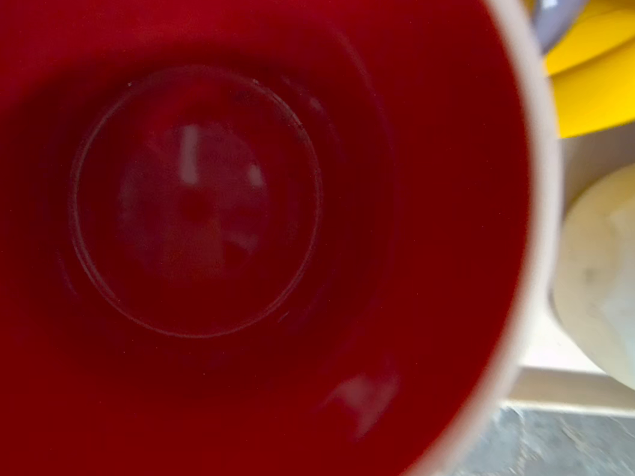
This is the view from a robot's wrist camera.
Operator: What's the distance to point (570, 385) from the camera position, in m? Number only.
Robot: 0.204
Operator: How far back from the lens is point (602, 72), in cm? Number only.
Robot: 9.8
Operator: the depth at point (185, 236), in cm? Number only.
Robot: 12.2
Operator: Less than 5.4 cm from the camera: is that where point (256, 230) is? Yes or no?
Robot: No
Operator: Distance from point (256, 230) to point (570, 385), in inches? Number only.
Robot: 6.1
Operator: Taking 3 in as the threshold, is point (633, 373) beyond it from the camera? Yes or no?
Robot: Yes
